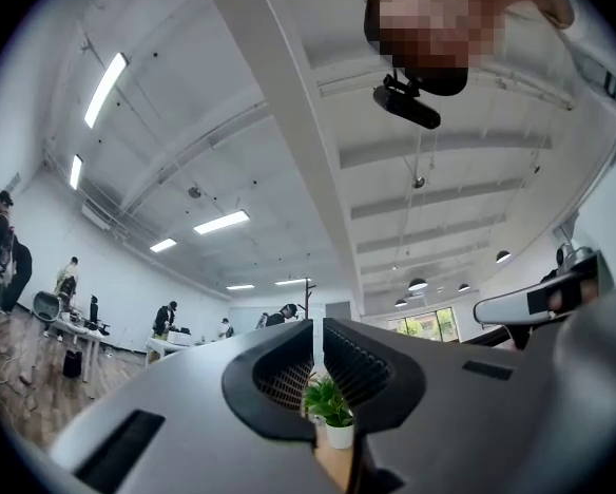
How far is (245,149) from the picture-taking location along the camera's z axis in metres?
2.267

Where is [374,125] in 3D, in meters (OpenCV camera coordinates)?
(0.989, -1.843, 1.927)

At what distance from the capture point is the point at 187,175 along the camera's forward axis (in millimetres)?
2477

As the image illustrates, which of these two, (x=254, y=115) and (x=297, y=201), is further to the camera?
(x=297, y=201)

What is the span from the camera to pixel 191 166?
2421 millimetres

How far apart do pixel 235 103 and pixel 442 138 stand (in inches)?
130.09

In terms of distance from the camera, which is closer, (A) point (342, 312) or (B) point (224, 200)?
(B) point (224, 200)

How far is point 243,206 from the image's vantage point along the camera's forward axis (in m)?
3.363

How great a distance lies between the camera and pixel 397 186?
2.974m

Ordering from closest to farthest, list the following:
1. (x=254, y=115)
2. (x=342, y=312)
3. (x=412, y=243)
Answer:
(x=254, y=115) < (x=412, y=243) < (x=342, y=312)

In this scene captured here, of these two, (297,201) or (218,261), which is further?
(218,261)

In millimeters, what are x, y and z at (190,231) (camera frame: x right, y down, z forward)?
(-3390, -425, 4048)

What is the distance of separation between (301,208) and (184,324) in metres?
5.726

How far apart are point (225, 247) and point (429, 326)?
905.8 cm

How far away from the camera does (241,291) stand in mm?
6565

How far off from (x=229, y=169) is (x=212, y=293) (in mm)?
5456

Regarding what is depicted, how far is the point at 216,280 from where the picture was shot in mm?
6021

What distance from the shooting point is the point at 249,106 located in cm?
161.9

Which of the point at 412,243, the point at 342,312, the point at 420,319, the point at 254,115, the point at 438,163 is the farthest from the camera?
the point at 420,319

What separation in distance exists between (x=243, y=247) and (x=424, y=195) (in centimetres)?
507.5

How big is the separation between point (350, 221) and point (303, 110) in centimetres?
311.6

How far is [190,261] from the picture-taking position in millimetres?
5089

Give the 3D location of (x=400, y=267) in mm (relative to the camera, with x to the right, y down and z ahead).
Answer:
(3363, 769, 5284)
